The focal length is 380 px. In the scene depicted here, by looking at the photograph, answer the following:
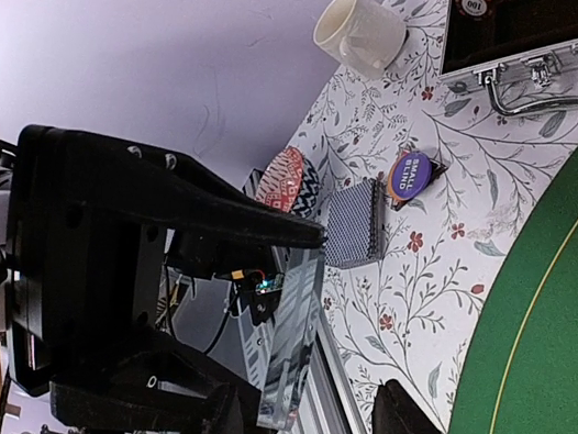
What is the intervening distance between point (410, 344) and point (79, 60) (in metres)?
0.632

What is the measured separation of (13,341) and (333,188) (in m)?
0.401

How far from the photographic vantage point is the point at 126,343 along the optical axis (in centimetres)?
14.2

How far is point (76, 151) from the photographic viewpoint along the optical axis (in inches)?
3.73

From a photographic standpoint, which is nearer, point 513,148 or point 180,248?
point 513,148

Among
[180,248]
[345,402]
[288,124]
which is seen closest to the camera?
[345,402]

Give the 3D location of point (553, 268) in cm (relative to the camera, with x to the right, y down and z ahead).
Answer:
(17.2, 3.5, 20.2)

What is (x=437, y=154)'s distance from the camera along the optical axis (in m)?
0.330

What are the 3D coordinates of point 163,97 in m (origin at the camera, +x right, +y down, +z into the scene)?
(-0.219, -0.205, 0.602)

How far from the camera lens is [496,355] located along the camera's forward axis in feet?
0.714

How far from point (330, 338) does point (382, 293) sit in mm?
83

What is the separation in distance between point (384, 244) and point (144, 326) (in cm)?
25.8

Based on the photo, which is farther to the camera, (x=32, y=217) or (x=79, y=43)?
(x=79, y=43)

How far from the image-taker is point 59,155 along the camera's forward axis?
9.5 centimetres

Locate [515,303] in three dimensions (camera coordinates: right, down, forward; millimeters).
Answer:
(154, 60, 219)

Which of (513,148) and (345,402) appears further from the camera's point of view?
(345,402)

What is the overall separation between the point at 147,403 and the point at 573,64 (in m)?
0.330

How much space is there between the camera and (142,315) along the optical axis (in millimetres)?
153

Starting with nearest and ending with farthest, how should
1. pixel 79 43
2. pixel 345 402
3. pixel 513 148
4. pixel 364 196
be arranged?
pixel 513 148, pixel 345 402, pixel 364 196, pixel 79 43

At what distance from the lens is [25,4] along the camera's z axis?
0.445 meters

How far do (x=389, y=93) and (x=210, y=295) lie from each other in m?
0.493

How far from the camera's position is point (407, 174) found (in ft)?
1.095

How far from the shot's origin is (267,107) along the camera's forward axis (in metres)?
0.650
